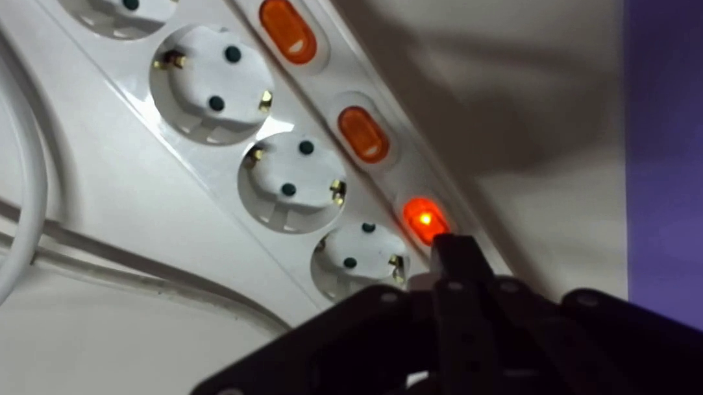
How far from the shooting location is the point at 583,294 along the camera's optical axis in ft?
0.391

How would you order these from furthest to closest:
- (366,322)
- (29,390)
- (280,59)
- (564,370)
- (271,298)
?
(29,390) → (271,298) → (280,59) → (366,322) → (564,370)

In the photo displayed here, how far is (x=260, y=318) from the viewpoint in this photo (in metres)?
0.237

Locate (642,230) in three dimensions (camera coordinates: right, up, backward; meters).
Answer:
(0.141, -0.016, -0.225)

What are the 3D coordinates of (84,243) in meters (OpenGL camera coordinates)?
(-0.122, -0.021, -0.223)

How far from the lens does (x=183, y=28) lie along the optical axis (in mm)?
156

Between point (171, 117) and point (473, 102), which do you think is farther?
point (473, 102)

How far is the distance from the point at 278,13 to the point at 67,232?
0.146 m

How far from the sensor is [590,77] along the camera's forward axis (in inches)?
7.74

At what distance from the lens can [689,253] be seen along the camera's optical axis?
23.1 centimetres

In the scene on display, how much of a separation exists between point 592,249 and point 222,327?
0.619 feet

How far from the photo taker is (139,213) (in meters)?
0.218

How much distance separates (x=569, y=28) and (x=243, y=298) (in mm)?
189

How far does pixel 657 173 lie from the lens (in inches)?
8.41

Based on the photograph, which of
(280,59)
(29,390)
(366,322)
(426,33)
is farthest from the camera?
(29,390)

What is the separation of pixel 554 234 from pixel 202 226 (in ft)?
0.544

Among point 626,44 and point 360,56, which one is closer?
point 360,56

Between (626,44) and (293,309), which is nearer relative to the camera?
(626,44)

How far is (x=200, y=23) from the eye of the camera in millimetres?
153

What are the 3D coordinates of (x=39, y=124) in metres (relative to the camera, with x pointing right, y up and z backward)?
(-0.127, 0.030, -0.201)

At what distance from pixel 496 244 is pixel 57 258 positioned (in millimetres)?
199

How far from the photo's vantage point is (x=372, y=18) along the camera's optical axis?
187 millimetres

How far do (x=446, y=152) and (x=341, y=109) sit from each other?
0.206 ft
